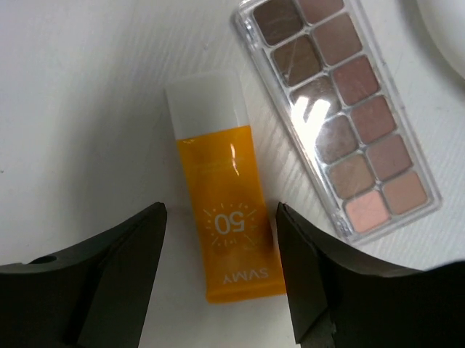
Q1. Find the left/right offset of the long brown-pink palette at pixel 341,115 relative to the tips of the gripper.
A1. 6 centimeters to the right

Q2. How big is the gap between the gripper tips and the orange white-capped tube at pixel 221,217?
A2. roughly 2 centimeters

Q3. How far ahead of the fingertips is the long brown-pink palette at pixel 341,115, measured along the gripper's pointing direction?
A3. roughly 3 centimeters

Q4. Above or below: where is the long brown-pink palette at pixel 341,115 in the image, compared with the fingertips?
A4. above

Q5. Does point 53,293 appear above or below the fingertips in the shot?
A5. below

